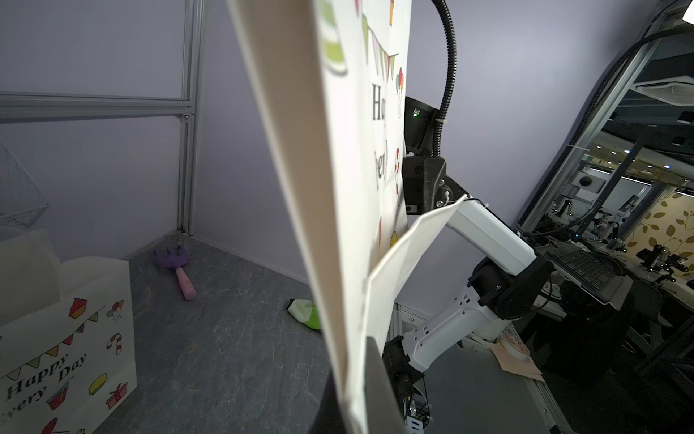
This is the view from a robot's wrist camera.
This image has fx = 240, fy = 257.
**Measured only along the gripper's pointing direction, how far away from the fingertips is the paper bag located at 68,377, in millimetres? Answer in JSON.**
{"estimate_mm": 128}

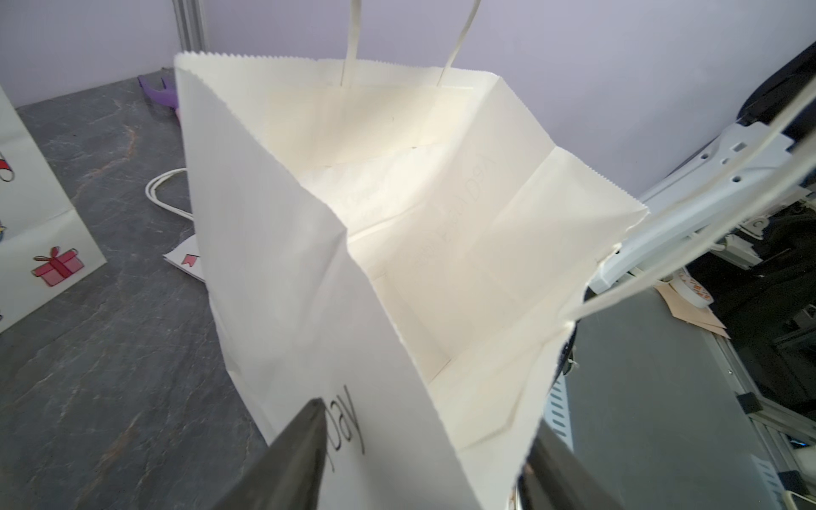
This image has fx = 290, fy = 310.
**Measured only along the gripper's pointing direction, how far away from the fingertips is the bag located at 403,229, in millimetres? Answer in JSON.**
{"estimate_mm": 226}

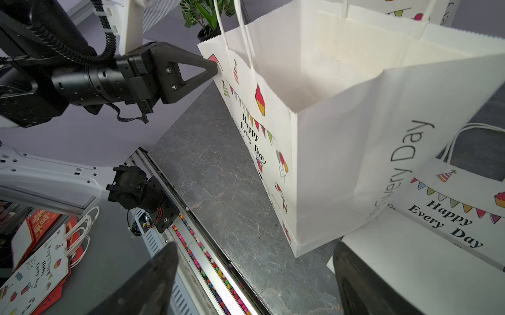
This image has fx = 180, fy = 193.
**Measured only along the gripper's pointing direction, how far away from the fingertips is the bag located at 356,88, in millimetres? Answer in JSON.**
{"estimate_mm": 28}

